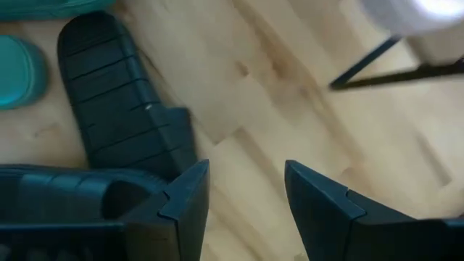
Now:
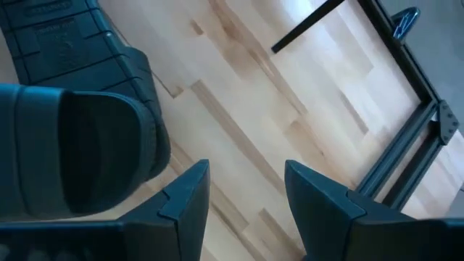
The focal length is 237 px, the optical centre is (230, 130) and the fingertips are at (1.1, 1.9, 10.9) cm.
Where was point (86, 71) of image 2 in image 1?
[132, 141]
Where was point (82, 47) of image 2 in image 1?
[128, 119]
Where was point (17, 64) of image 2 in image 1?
[83, 134]
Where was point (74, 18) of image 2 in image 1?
[121, 90]
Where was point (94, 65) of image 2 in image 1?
[138, 136]
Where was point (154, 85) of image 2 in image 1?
[194, 137]
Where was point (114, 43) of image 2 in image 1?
[152, 116]
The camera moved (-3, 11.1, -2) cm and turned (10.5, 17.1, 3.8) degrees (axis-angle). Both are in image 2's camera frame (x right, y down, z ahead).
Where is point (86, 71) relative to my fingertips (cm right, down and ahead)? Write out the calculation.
Same point in image 1: (132, 141)
Lens distortion: small
Corrected for the turn = (132, 141) rotated by (-10.5, -17.1, -3.8) degrees = (32, 203)
Parallax in y = 203 - 71 = 132 px
Pixels from centre = 203 - 130 = 73 px
Depth = (focal length * move down - pixels from centre * move ahead) / parallax = (237 * 11.1 - 73 * (-2)) / 132 = (2630.7 - (-146)) / 132 = 2776.7 / 132 = 21.0 cm
Right of the camera: about -12.9 cm
Down from the camera: about -5.4 cm
From the fingertips = (right, down, depth) - fingertips = (-12.9, -5.4, 21.0) - (1.1, 1.9, 10.9) = (-14.0, -7.3, 10.1) cm
Between the fingers? no
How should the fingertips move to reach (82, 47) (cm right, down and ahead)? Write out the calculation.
Same point in image 1: (128, 119)
Lens distortion: small
Corrected for the turn = (128, 119) rotated by (-10.5, -17.1, -3.8) degrees = (27, 176)
Parallax in y = 176 - 47 = 129 px
Pixels from centre = 176 - 130 = 46 px
Depth = (focal length * move down - pixels from centre * move ahead) / parallax = (237 * 11.1 - 46 * (-2)) / 129 = (2630.7 - (-92)) / 129 = 2722.7 / 129 = 21.1 cm
Right of the camera: about -13.4 cm
Down from the camera: about -7.5 cm
From the fingertips = (right, down, depth) - fingertips = (-13.4, -7.5, 21.1) - (1.1, 1.9, 10.9) = (-14.5, -9.4, 10.2) cm
Between the fingers? no
